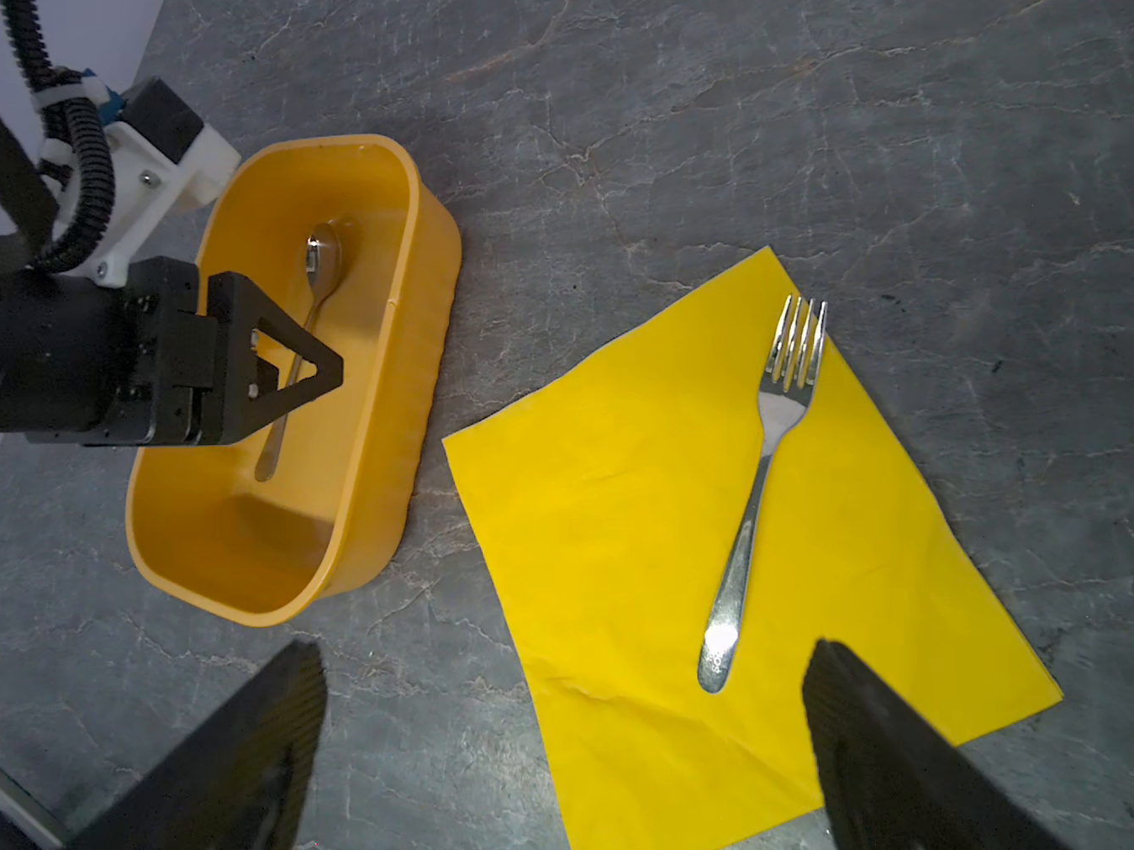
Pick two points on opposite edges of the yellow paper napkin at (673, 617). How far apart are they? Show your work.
Physical size ≈ 19.7 cm
Edge pixels: (533, 701), (918, 471)
Size in pixels = √((918 − 533)² + (701 − 471)²) = 448 px
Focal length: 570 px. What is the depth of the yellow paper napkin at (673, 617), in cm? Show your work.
Depth = focal length × physical size / size in pixels = 570 × 19.7 / 448 = 25.1 cm
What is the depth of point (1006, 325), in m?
0.24
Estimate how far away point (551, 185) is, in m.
0.34
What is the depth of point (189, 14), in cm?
56.8
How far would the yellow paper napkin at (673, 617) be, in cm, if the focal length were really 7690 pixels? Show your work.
Depth = focal length × physical size / size in pixels = 7690 × 19.7 / 448 = 338.2 cm
